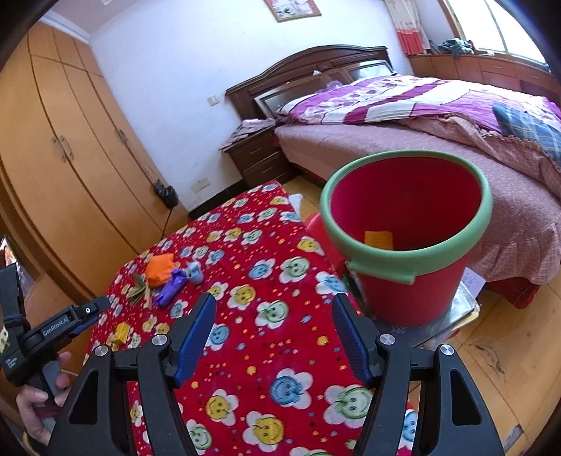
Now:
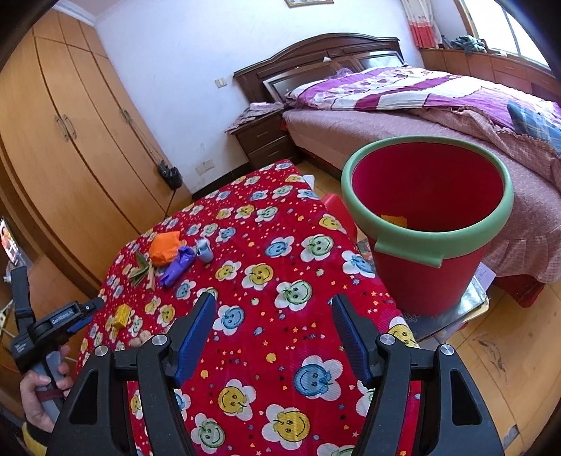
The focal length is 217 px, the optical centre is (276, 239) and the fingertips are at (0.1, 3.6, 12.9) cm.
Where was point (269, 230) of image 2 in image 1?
[253, 253]
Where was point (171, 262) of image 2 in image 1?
[165, 283]
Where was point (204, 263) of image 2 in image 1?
[195, 284]
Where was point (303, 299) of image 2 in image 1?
[280, 318]
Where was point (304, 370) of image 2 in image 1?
[279, 382]
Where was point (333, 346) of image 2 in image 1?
[305, 359]
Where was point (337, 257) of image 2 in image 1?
[311, 278]
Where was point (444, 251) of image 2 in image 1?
[416, 268]
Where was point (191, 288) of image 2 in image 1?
[184, 308]
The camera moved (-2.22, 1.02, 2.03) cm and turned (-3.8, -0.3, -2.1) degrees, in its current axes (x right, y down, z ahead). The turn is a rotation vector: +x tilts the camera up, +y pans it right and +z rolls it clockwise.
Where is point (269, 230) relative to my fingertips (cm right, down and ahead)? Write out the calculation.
Match in image 1: (253, 253)
Lens distortion: small
Without the rotation = (253, 253) rotated by (3.8, 0.3, 2.1) degrees = (254, 238)
Disparity in x = 254 - 269 = -15 px
Pixels from centre = 254 - 276 = -22 px
Depth = (focal length * move right - pixels from centre * move ahead) / disparity = (217 * (-2.22) - (-22) * 2.03) / (-15) = (-481.74 - (-44.66)) / (-15) = -437.08 / (-15) = 29.1 cm
Right of the camera = (x - centre x) * depth / focal length = (269 - 276) * 29.1 / 217 = -0.9 cm
Down from the camera = (y - centre y) * depth / focal length = (230 - 239) * 29.1 / 217 = -1.2 cm
From the fingertips = (right, down, depth) - fingertips = (-0.9, -1.2, 29.1) - (0.1, 3.6, 12.9) = (-1.0, -4.8, 16.2) cm
If I closed now, would that point be between the fingertips? no
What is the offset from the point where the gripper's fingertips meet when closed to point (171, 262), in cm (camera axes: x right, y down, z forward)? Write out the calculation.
Match in image 1: (165, 283)
Lens distortion: too large to triangulate
Depth ~ 33.3 cm
Right of the camera ~ -17.6 cm
Down from the camera ~ 3.8 cm
From the fingertips = (right, down, depth) - fingertips = (-17.6, 3.8, 33.3) - (0.1, 3.6, 12.9) = (-17.7, 0.2, 20.4) cm
If I closed now, would that point be between the fingertips? no
